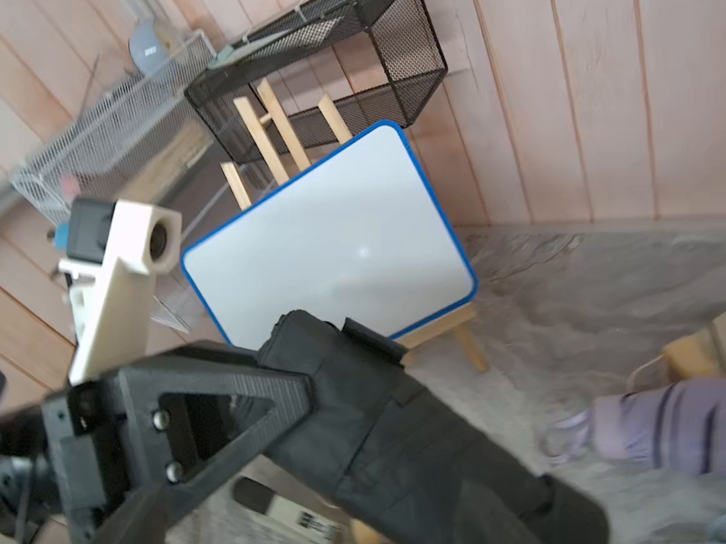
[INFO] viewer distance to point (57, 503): 17.1 cm
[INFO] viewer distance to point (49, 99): 62.2 cm
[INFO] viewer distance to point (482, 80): 57.0 cm
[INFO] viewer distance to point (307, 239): 49.7 cm
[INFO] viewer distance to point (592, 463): 42.9 cm
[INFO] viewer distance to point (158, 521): 8.6 cm
